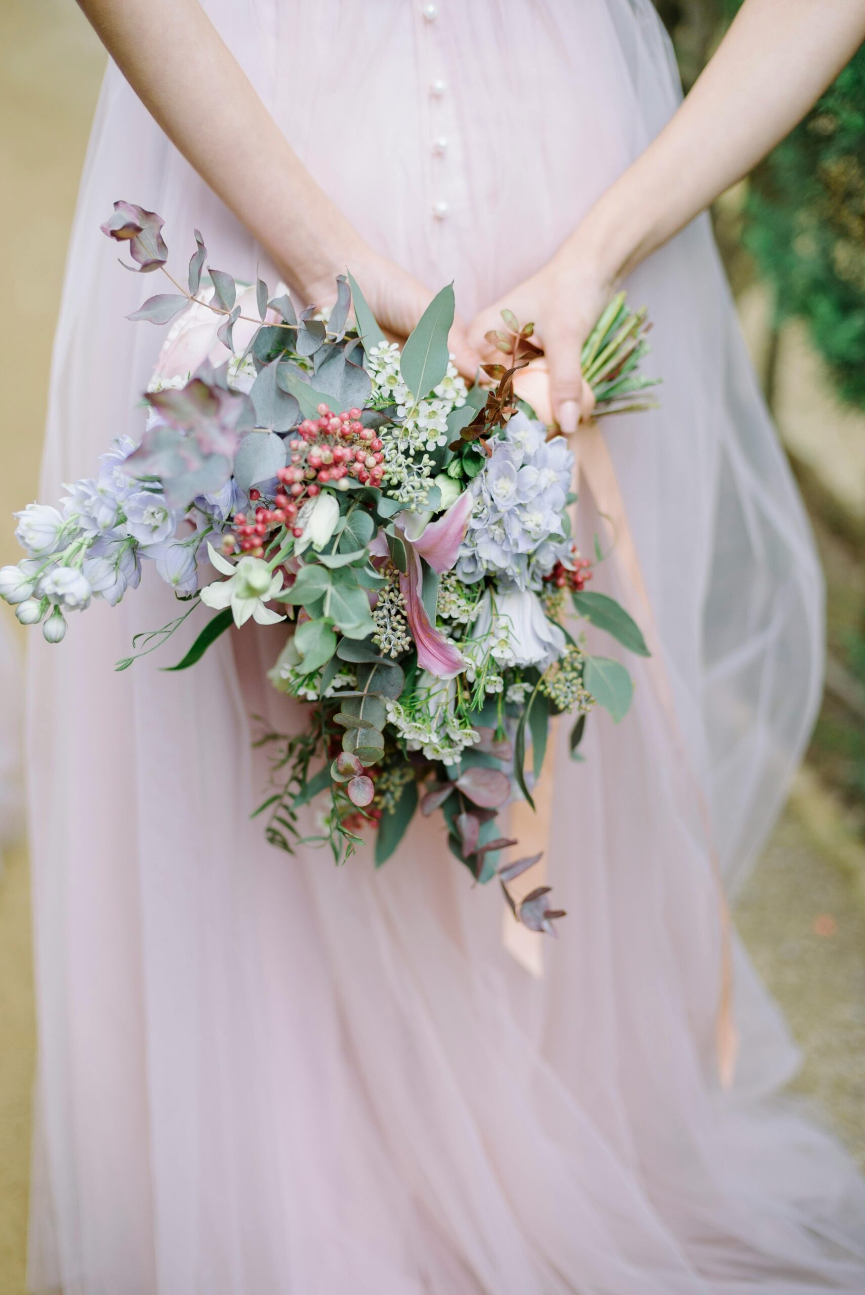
How long do you think the pink berry cluster seen at [310, 474] is?
[1] 14.0 cm
[2] 22.8 cm
[3] 37.3 cm
1

What depth does the camera see the pink berry cluster seen at [310, 474] at?
[1] 196.9 cm
[2] 300.5 cm
[3] 84.6 cm
[4] 129.1 cm
3

